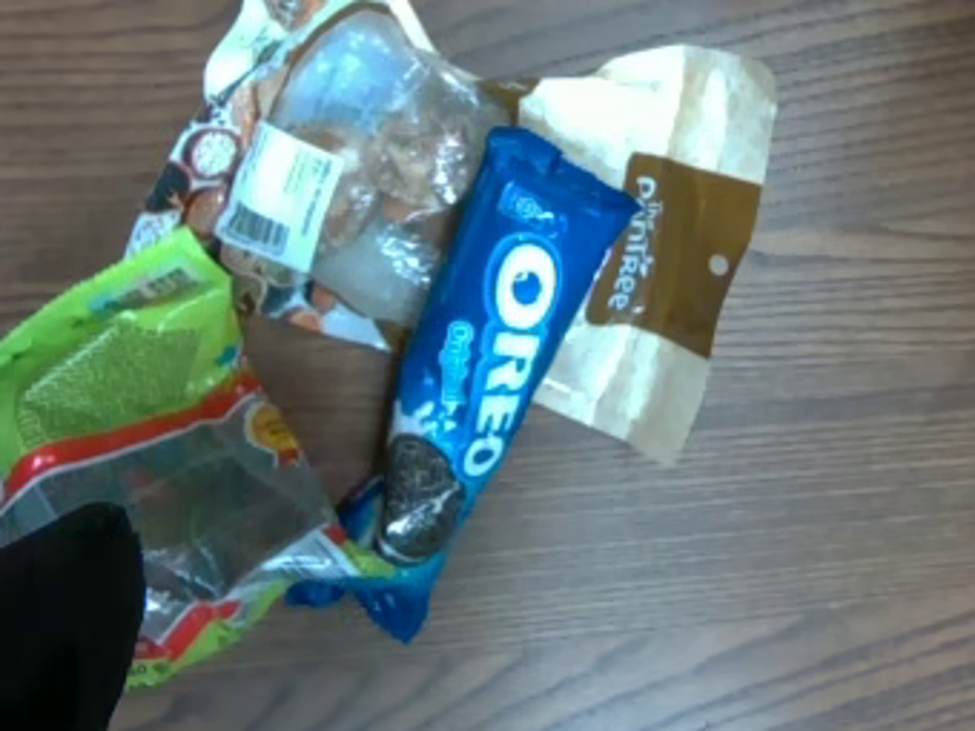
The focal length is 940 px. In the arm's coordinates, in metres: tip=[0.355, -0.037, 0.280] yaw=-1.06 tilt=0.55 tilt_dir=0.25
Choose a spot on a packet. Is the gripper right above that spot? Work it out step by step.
Packet: pixel (546, 216)
Going straight down, the gripper lands at: (507, 375)
Offset right in the picture ≈ 0.012 m
Offset up in the picture ≈ 0.055 m
Picture right, in the arm's axes = (cos(yaw), sin(yaw)) = (cos(-1.06), sin(-1.06)) = (0.489, -0.872)
Picture up, in the arm's axes = (-sin(yaw), cos(yaw)) = (0.872, 0.489)
Move = offset right × picture right + offset up × picture up = 0.012 × (0.489, -0.872) + 0.055 × (0.872, 0.489) = (0.054, 0.016) m
Goal = tip + move = (0.355, -0.037) + (0.054, 0.016) = (0.409, -0.021) m
Distance to move = √(0.054² + 0.016²) = 0.056 m
Lined up (within 0.02 m)? 0.056 ≥ 0.02, so no
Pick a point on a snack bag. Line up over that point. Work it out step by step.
Snack bag: pixel (107, 411)
Going straight down, the gripper lands at: (507, 375)
Offset right in the picture ≈ -0.132 m
Offset up in the picture ≈ -0.013 m
Picture right, in the arm's axes = (cos(yaw), sin(yaw)) = (cos(-1.06), sin(-1.06)) = (0.489, -0.872)
Picture up, in the arm's axes = (-sin(yaw), cos(yaw)) = (0.872, 0.489)
Move = offset right × picture right + offset up × picture up = -0.132 × (0.489, -0.872) + (-0.013) × (0.872, 0.489) = (-0.076, 0.109) m
Goal = tip + move = (0.355, -0.037) + (-0.076, 0.109) = (0.279, 0.072) m
Distance to move = √((-0.076)² + 0.109²) = 0.133 m
Lined up to begin with (within 0.02 m)? 0.133 ≥ 0.02, so no
